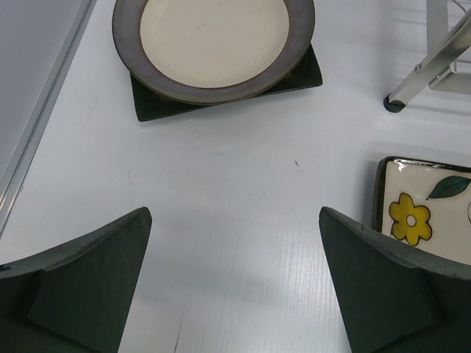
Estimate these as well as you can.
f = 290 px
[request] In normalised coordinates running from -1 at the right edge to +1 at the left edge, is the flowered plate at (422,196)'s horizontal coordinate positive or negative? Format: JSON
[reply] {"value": "negative"}
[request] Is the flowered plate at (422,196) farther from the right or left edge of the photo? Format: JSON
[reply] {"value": "left"}
